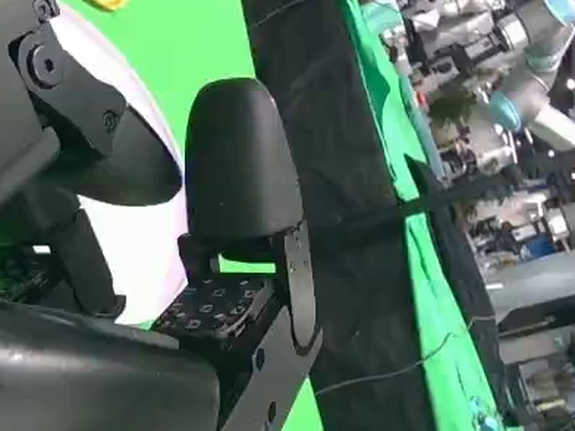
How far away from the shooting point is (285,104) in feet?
3.881

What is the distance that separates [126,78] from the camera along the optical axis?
0.394 meters

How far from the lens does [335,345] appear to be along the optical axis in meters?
1.023

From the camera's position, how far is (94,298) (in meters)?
0.132
